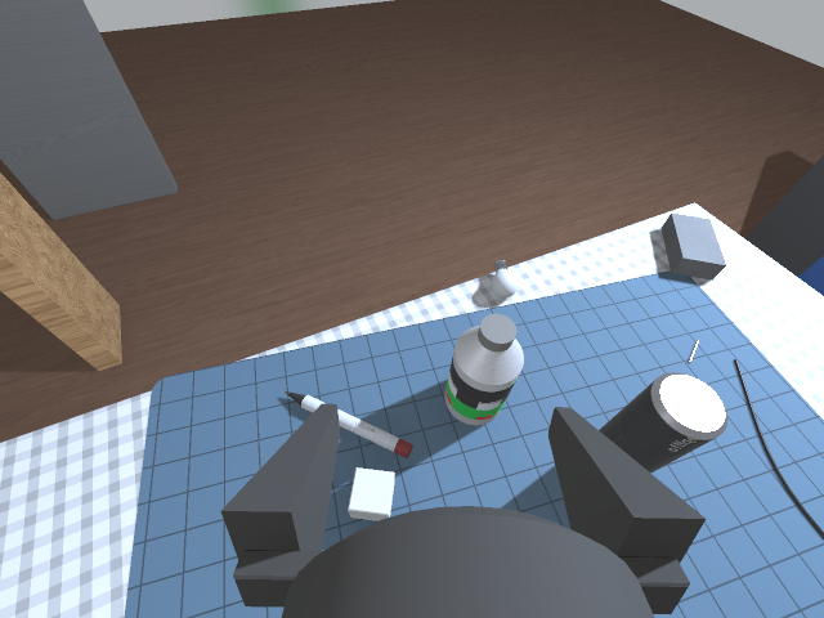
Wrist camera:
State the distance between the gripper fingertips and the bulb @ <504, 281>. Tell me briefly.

Measured at the fingertips, my distance to the bulb @ <504, 281> is 38.6 cm.

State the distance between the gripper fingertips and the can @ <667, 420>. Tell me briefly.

Measured at the fingertips, my distance to the can @ <667, 420> is 23.7 cm.

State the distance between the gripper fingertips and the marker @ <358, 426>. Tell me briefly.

Measured at the fingertips, my distance to the marker @ <358, 426> is 28.4 cm.

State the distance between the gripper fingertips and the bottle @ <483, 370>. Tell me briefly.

Measured at the fingertips, my distance to the bottle @ <483, 370> is 21.4 cm.

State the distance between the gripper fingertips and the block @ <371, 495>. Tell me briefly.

Measured at the fingertips, my distance to the block @ <371, 495> is 24.5 cm.

